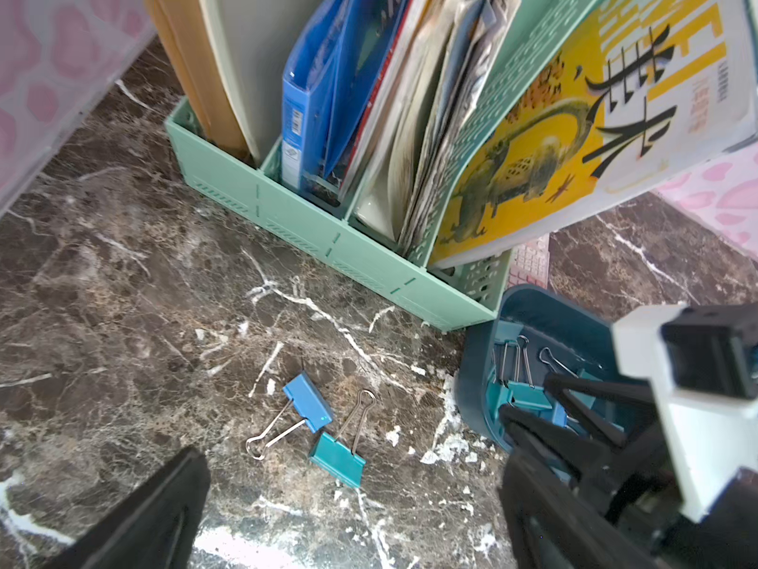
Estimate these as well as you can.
To reach the green organizer located at (455,301), the hand has to go right.
To center on the teal binder clip located at (338,459), the arm must translate left.
The estimated depth of the green organizer located at (455,301) from the camera is 12in.
The estimated depth of the teal binder clip located at (338,459) from the camera is 12in.
